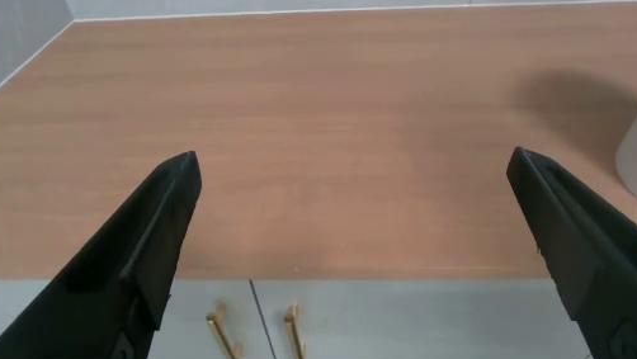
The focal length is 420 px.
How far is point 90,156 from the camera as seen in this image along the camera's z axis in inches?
20.28

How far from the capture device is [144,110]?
0.581 meters

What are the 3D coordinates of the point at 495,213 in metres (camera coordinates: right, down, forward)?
(0.181, 0.035, 0.417)

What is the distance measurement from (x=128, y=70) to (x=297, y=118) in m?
0.315

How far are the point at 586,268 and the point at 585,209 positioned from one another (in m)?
0.017

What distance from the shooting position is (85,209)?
1.476ft

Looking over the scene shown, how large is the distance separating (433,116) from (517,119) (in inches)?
4.23

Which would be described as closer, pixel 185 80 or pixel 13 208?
pixel 13 208

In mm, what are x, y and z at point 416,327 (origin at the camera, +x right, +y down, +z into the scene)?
(111, 166, 458)

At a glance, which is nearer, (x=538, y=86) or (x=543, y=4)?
(x=538, y=86)

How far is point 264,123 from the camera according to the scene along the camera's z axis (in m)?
0.545

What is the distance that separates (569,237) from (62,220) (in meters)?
0.479

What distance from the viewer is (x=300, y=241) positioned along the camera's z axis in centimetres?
40.4

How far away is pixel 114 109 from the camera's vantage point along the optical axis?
0.587 meters

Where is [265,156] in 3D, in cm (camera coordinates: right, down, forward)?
(-6.3, -2.8, 49.8)

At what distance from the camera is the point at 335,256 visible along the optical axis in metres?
0.389

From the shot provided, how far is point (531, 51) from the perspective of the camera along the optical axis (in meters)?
0.666

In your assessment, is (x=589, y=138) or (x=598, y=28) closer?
(x=589, y=138)

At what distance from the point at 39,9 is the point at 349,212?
0.704 meters

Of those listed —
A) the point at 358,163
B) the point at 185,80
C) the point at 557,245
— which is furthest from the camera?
the point at 185,80

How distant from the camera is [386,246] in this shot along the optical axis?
15.53 inches

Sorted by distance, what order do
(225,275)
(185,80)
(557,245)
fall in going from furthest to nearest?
1. (185,80)
2. (225,275)
3. (557,245)

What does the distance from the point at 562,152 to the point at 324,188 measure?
0.287 m
